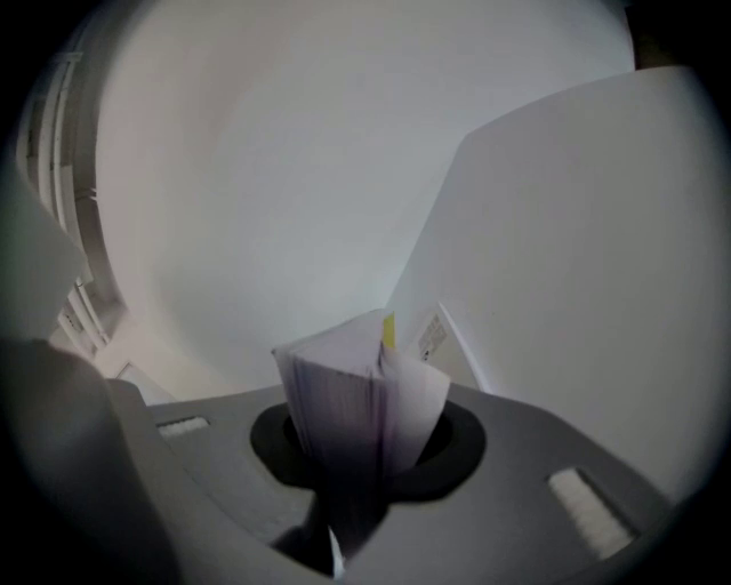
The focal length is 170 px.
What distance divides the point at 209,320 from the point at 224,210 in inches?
19.60

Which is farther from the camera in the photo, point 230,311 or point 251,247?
point 230,311

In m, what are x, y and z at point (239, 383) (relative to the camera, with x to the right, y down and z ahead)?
(-0.762, 0.559, 0.801)

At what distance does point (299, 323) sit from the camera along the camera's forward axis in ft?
1.751

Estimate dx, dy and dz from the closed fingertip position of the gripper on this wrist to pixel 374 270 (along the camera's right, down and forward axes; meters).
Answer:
(0.020, -0.098, 0.314)

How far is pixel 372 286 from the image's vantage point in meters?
0.445

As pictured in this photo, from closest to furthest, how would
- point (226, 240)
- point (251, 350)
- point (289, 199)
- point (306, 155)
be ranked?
point (306, 155) < point (289, 199) < point (226, 240) < point (251, 350)

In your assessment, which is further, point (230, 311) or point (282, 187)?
point (230, 311)

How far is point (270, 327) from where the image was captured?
0.554 metres

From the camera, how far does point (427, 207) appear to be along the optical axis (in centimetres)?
33.4

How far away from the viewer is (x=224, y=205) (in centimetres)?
33.6

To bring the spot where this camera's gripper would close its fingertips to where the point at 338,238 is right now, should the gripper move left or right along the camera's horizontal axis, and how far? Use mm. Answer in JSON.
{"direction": "left", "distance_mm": 61}

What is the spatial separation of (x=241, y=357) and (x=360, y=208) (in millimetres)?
839

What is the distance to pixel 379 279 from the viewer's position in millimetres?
434

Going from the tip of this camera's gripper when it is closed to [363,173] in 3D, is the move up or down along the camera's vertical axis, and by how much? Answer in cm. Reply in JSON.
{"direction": "up", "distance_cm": 28.1}

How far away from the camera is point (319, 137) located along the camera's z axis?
26.7 centimetres

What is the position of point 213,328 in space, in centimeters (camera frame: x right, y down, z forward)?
(-67.7, 17.4, 59.1)

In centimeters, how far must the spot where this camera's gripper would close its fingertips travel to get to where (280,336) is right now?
57.8

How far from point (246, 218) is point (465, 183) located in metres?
0.476

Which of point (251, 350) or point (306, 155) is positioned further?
point (251, 350)

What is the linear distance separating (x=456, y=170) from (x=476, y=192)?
104 mm

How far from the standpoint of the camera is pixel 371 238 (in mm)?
377

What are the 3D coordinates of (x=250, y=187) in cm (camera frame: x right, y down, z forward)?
(-27.1, -23.1, 31.8)

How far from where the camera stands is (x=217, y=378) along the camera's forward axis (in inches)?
30.66

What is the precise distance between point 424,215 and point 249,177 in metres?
0.401

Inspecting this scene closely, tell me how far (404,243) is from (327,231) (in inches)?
7.00

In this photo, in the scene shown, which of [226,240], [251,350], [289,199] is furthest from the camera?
[251,350]
